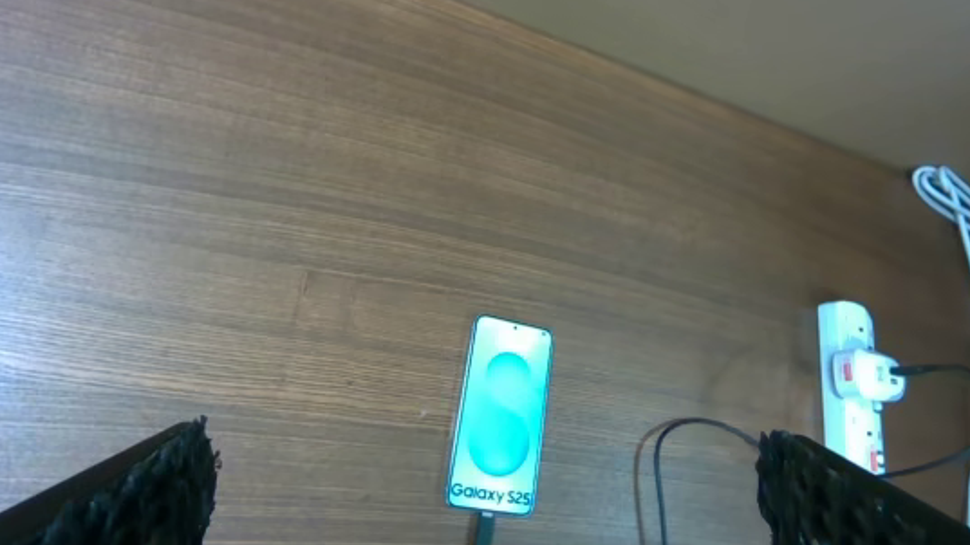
Pick the item nearer the photo's left edge: the phone or the socket? The phone.
If you stuck a marker halfway between the phone and the socket, which side of the marker would the phone be on, left or right? Left.
